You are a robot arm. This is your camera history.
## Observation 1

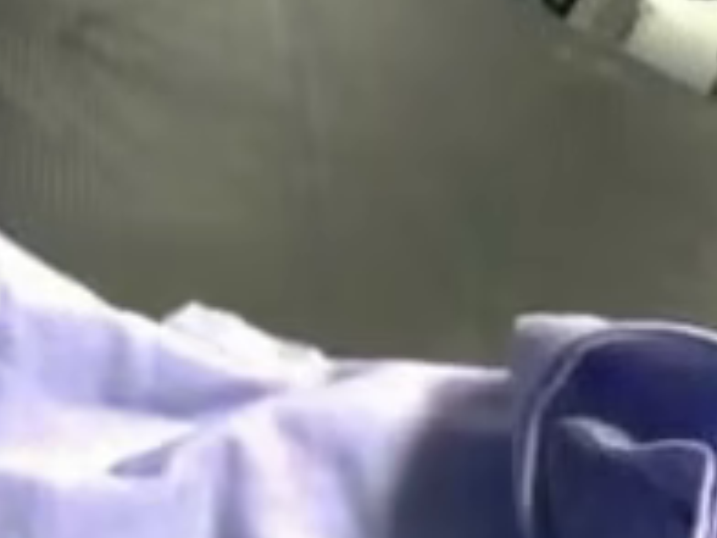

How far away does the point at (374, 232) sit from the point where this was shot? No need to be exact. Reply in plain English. The camera is 39 centimetres from the point at (374, 232).
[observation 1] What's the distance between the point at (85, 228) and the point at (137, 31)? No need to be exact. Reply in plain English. About 10 centimetres, straight-line.
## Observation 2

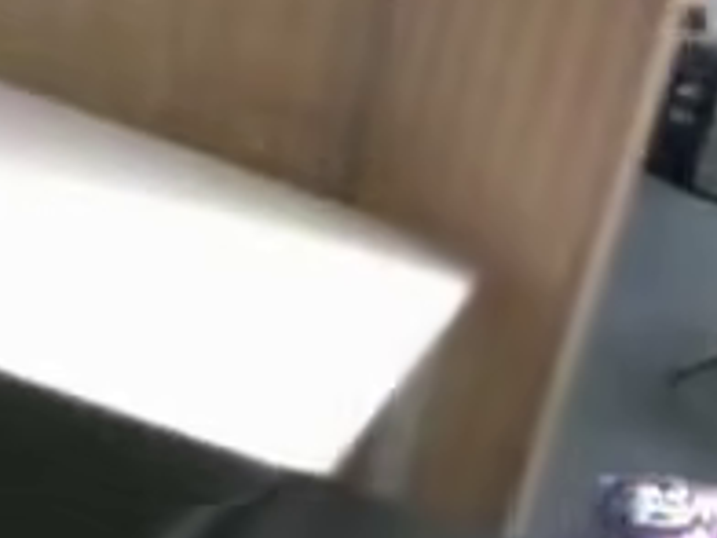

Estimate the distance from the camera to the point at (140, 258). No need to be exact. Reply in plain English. 100 centimetres, roughly.
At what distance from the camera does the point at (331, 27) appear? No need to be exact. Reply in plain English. That's 147 centimetres.
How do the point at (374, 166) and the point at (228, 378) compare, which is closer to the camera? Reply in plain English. The point at (228, 378), I think.
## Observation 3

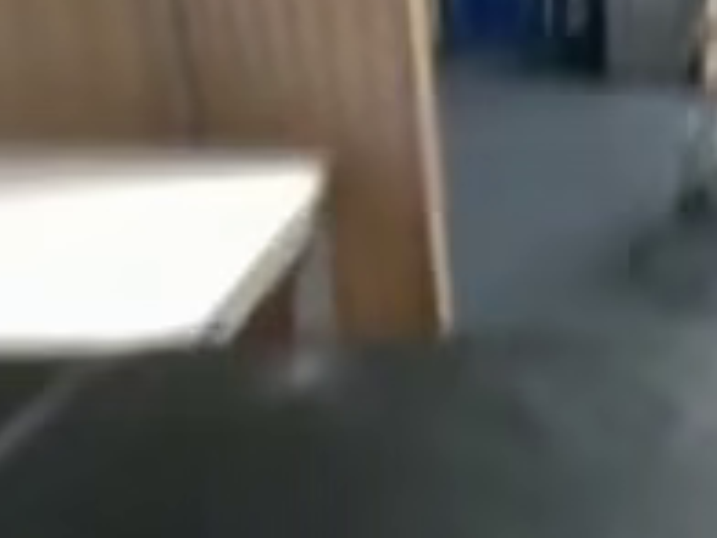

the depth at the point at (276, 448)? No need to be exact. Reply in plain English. Approximately 60 centimetres.
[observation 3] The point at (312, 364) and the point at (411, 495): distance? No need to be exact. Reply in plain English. Roughly 17 centimetres.
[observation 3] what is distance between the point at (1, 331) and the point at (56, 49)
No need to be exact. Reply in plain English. About 80 centimetres apart.
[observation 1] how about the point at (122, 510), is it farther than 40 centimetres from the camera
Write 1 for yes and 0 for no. 0
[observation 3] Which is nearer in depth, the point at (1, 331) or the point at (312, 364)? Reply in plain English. The closer one is the point at (312, 364).
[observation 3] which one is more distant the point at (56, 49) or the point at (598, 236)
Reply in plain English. The point at (598, 236) is further away.
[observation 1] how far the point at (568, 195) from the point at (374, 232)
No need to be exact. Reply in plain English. About 11 centimetres, straight-line.
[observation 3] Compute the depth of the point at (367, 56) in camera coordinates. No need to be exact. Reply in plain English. 122 centimetres, roughly.
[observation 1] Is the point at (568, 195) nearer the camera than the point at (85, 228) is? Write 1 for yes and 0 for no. 0
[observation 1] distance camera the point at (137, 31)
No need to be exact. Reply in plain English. 41 centimetres, roughly.
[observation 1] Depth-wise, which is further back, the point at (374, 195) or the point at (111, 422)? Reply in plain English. I think the point at (374, 195).
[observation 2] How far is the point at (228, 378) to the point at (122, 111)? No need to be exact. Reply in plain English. They're about 77 centimetres apart.
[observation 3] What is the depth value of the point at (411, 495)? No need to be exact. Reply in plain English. It's 54 centimetres away.
